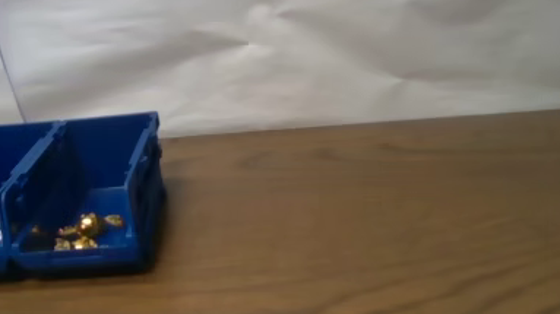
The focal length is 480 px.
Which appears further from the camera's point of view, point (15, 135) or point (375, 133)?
point (375, 133)

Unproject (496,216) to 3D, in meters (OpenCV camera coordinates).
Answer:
(0.191, 0.054, 0.435)

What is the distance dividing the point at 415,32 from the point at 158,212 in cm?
36.2

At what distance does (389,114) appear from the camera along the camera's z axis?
2.060 feet

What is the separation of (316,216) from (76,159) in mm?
245

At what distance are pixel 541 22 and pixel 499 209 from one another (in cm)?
26.9

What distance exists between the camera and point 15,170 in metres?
0.370

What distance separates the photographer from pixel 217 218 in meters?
0.448

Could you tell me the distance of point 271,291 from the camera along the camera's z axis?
356 mm

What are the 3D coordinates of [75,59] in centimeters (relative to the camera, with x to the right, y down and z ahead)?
(-24.1, -11.5, 55.6)

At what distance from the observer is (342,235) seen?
417 mm

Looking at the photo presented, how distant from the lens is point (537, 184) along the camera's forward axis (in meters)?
0.482

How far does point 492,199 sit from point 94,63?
0.455m

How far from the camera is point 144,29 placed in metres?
0.548

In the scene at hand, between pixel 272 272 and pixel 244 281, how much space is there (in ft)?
0.078

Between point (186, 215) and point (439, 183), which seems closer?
point (186, 215)

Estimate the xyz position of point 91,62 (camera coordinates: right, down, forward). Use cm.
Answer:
(-22.3, -11.2, 56.0)

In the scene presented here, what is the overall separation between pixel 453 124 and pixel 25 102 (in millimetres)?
533

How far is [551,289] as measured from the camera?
34.9 cm

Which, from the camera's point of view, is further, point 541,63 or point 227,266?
point 541,63

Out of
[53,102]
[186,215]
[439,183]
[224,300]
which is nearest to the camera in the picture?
[224,300]

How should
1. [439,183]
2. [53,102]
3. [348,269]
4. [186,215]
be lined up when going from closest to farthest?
[348,269], [186,215], [439,183], [53,102]

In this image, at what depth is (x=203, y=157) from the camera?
0.569m
